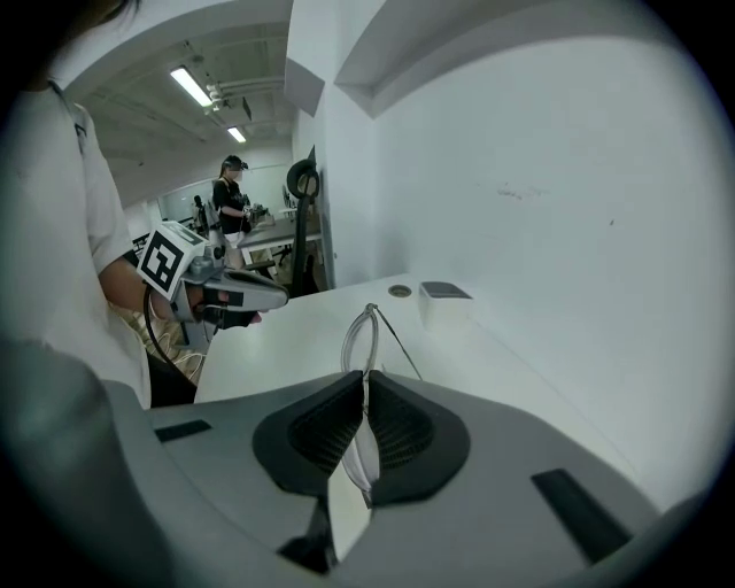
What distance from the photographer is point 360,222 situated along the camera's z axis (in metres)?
0.731

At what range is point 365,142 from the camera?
0.566 m

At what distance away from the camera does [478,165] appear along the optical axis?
0.249 metres

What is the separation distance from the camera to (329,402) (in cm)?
7.2

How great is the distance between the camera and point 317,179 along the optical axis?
0.674m

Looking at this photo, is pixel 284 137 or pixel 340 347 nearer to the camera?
pixel 340 347

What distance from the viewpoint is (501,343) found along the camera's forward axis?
298 mm

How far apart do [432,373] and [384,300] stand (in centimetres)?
22.7

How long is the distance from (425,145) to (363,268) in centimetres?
58.9

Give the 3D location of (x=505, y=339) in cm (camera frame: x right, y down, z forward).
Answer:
(27.5, 9.8, 28.8)

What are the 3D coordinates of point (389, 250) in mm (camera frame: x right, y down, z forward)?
(85, -158, 678)

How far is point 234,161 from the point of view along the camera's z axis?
123.6 cm

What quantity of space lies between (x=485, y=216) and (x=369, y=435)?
1.315 feet

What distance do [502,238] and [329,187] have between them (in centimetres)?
60.6

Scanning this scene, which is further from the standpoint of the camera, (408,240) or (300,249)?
(300,249)

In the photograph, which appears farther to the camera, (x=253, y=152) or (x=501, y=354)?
(x=253, y=152)

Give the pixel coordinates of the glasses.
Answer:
(363, 334)

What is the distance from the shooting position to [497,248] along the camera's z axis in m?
0.270
